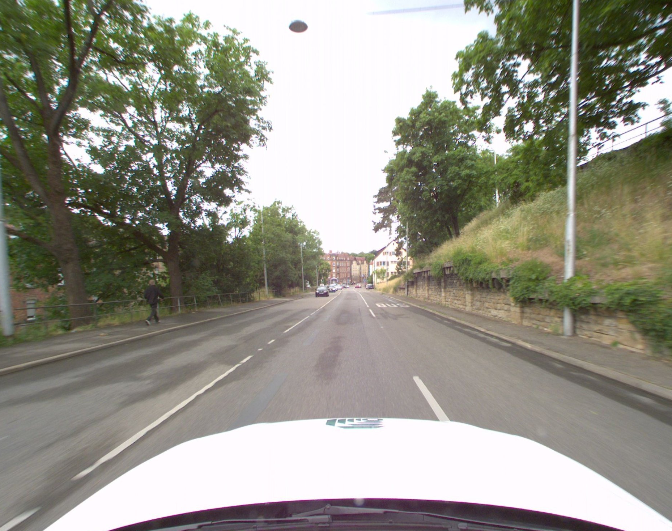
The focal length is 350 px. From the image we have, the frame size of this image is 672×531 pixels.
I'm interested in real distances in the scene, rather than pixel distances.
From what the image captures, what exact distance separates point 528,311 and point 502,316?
199 centimetres

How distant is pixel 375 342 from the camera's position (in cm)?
891

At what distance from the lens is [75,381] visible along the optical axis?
19.5ft

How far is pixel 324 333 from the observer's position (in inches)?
424

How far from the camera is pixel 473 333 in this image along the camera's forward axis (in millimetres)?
10608

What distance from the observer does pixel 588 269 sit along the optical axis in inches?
362

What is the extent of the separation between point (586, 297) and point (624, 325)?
1188mm

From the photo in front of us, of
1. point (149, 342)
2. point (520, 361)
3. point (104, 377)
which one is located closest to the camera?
point (104, 377)

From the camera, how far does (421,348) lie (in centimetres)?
812

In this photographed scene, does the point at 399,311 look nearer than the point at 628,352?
No

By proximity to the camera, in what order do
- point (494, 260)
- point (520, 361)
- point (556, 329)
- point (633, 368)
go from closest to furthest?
1. point (633, 368)
2. point (520, 361)
3. point (556, 329)
4. point (494, 260)

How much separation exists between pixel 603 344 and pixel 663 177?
27.7 ft

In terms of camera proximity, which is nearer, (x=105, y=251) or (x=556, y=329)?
(x=556, y=329)

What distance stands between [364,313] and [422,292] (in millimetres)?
12884

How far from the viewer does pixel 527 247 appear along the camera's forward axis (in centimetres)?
1345

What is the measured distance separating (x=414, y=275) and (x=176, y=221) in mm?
21403

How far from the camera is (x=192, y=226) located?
22.0 m

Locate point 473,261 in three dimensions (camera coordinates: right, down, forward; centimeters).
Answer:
(635, -15, 1593)

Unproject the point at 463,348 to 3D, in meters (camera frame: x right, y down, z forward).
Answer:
(3.00, 1.93, 8.03)

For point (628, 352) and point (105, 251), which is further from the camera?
point (105, 251)

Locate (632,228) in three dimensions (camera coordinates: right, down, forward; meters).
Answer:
(7.55, -0.92, 8.70)

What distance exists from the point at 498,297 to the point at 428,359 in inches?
329

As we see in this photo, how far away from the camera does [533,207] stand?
60.0ft
